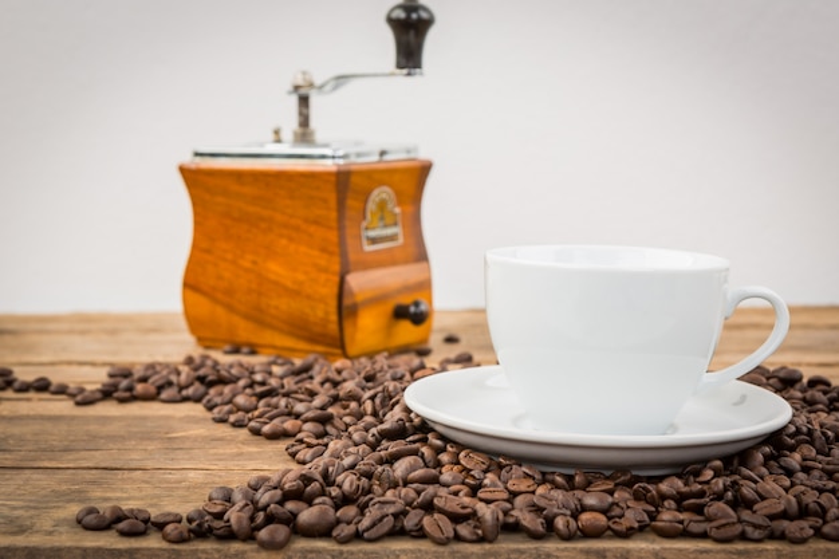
* **the cup handle at x=764, y=347 or the grinder metal top plate in front:** cup handle
* **sensor-to-white coffee cup distance (inches):** 25.1
* **depth difference (the grinder wooden body at x=306, y=256 farther than the white saucer at x=512, y=436) (inches):** 10.7
* **farther target (point x=349, y=256, point x=42, y=73):** point x=42, y=73
* **farthest of point x=47, y=109 and the grinder drawer:** point x=47, y=109
